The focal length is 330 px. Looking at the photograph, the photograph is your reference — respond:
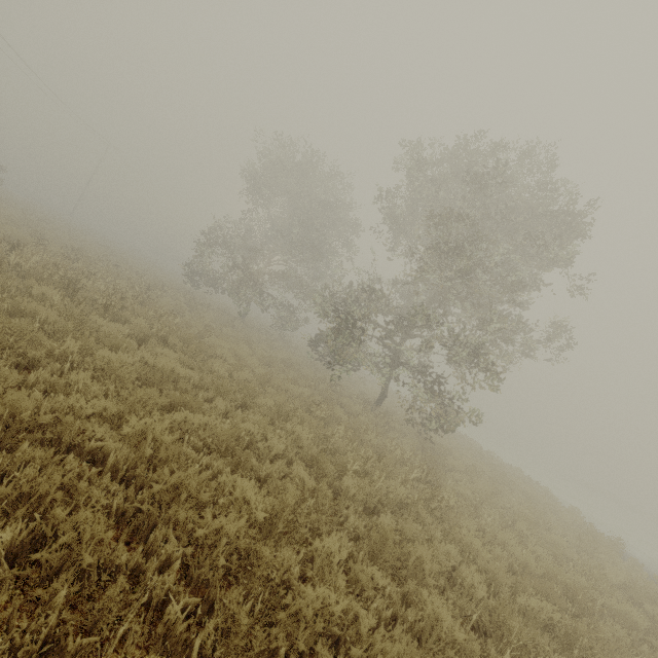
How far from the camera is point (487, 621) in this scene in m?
4.50

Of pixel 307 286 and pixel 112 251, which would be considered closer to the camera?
pixel 307 286

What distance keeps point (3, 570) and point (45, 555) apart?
29 centimetres

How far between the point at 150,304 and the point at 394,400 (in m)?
18.7

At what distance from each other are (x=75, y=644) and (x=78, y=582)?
410mm

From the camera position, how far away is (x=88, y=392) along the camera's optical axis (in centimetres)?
529

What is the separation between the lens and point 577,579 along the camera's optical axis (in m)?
7.05

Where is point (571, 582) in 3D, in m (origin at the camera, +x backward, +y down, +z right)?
(-6.55, 5.05, 4.82)

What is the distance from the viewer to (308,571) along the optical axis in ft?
12.5

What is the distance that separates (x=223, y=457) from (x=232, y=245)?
20.9 metres

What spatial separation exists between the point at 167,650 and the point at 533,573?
7.37m

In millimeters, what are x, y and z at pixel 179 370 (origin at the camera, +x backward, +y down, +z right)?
(-7277, 921, -3309)

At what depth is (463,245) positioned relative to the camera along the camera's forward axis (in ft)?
36.6

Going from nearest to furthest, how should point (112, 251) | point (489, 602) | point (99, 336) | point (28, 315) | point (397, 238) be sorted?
point (489, 602) < point (28, 315) < point (99, 336) < point (397, 238) < point (112, 251)

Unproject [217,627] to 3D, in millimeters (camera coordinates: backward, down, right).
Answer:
(-2742, 2489, -930)

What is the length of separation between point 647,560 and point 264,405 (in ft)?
72.0

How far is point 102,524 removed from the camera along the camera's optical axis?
107 inches

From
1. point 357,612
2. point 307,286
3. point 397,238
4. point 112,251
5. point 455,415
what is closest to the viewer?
point 357,612

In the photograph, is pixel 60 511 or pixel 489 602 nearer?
pixel 60 511

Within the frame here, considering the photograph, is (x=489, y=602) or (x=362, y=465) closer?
(x=489, y=602)

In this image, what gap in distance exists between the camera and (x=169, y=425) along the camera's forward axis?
15.4 ft

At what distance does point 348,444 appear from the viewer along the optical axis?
8352 mm
